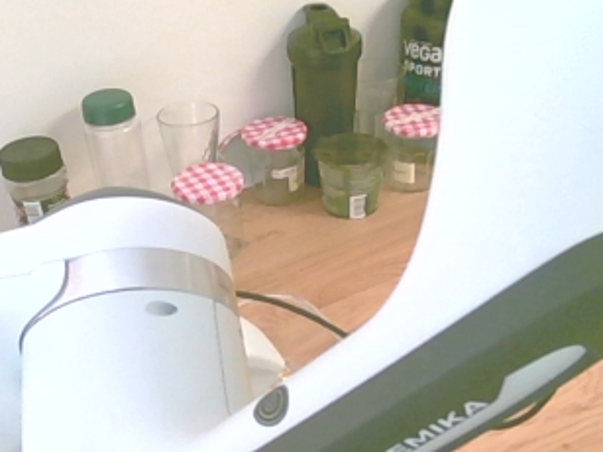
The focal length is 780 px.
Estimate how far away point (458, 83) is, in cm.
21.8
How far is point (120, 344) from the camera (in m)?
0.294
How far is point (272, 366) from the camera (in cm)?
48.6
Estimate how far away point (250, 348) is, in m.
0.460
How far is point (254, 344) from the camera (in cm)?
47.1
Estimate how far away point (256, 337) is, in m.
0.488
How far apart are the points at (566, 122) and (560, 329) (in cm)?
5.4
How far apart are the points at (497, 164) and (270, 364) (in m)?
0.292
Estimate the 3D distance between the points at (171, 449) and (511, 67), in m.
0.163
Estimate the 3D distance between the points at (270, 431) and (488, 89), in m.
0.120
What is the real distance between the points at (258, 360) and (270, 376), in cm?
3.1
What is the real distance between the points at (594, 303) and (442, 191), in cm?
5.0
